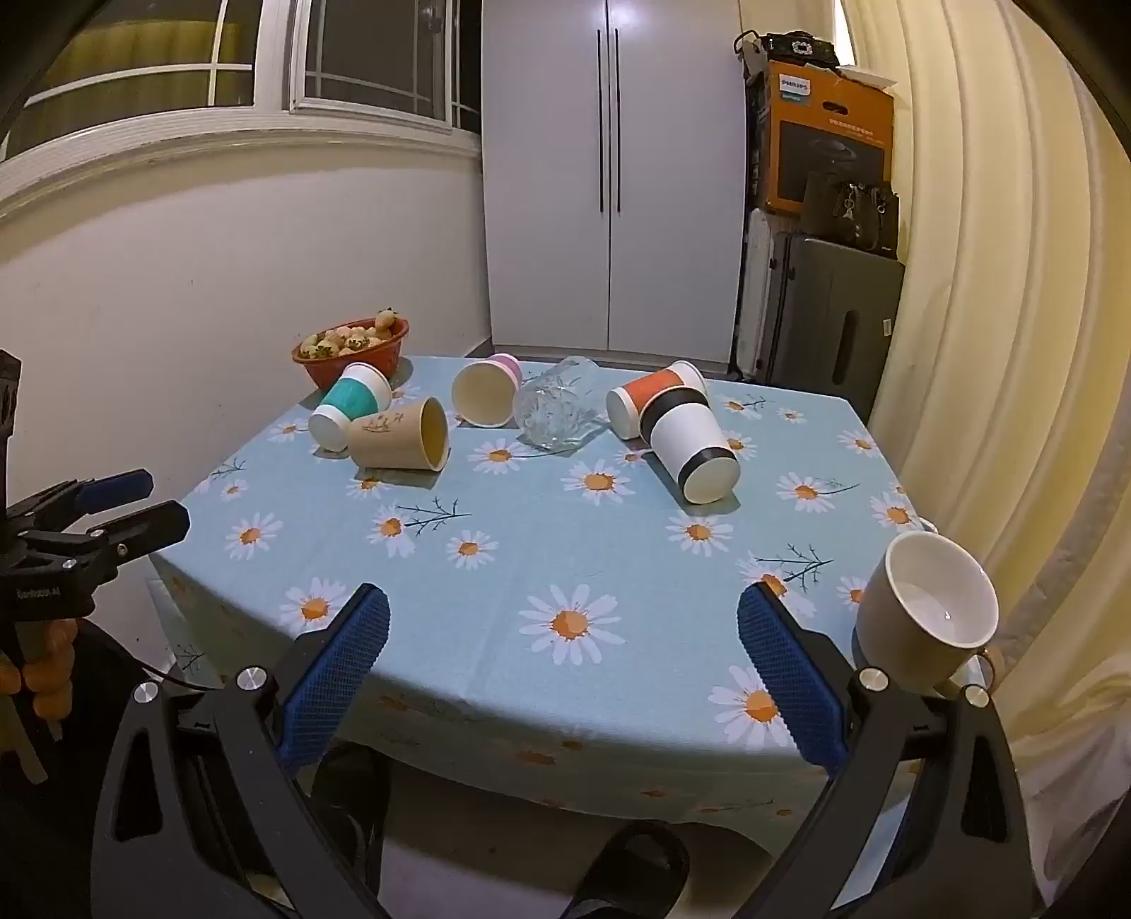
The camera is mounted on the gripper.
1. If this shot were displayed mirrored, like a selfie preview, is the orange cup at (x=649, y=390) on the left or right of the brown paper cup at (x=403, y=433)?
left
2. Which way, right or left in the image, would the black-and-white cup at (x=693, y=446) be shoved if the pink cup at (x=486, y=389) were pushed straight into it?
right
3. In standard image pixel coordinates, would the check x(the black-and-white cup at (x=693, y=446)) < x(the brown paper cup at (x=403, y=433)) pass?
no
